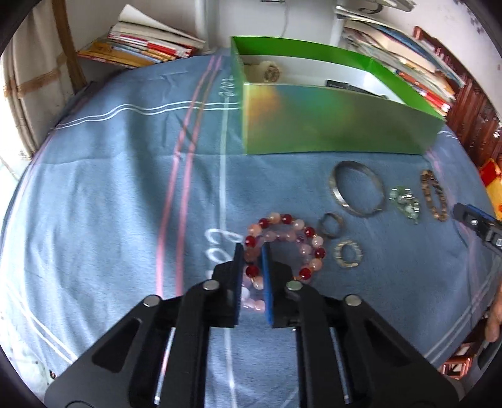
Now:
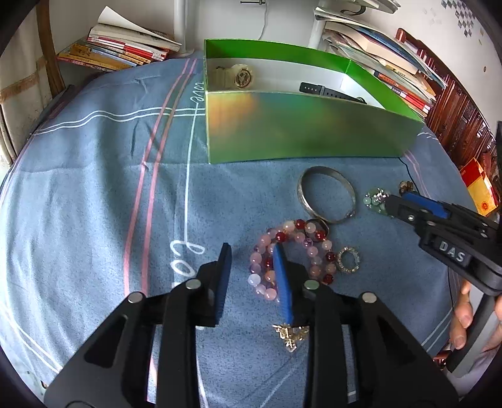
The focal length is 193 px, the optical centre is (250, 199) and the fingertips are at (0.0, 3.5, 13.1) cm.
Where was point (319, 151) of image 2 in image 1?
[348, 145]
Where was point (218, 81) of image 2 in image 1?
[248, 77]
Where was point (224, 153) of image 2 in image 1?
[259, 144]
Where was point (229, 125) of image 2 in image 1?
[262, 118]
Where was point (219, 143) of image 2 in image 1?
[254, 135]
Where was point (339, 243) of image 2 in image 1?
[369, 234]
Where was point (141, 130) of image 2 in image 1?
[172, 122]
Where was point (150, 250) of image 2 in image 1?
[185, 239]
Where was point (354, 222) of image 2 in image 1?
[382, 215]
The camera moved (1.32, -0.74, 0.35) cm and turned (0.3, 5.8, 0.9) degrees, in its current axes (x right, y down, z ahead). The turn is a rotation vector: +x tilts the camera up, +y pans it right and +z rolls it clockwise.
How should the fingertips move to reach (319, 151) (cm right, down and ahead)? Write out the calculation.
Same point in image 1: (348, 145)
Lens distortion: too large to triangulate
Estimated depth ≈ 18.4 cm
Right of the camera ≈ 7.0 cm
Down from the camera ≈ -4.9 cm
Offset = (right, down, depth) - fingertips = (7.0, -4.9, 18.4) - (0.0, 3.5, 13.1) = (7.0, -8.4, 5.3) cm
Would closing now pinch that exact spot? no
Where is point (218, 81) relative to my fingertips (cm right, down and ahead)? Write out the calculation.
Same point in image 1: (248, 77)
Lens distortion: too large to triangulate
Estimated depth ≈ 23.0 cm
Right of the camera ≈ -4.5 cm
Down from the camera ≈ -16.4 cm
Offset = (right, down, depth) - fingertips = (-4.5, -16.4, 23.0) - (0.0, 3.5, 13.1) = (-4.5, -19.9, 9.9) cm
Would closing now pinch that exact spot? no
